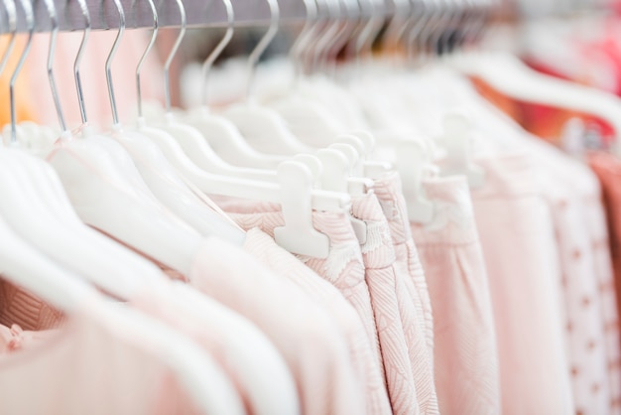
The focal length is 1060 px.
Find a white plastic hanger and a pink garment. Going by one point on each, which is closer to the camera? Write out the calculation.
White plastic hanger: at (459, 150), depth ≈ 83.6 cm
Pink garment: at (327, 268), depth ≈ 65.4 cm
Compare the depths: 65.4 < 83.6
Closer to the camera: pink garment
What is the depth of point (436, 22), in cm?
110.2
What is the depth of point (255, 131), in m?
0.830
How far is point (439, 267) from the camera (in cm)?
78.8
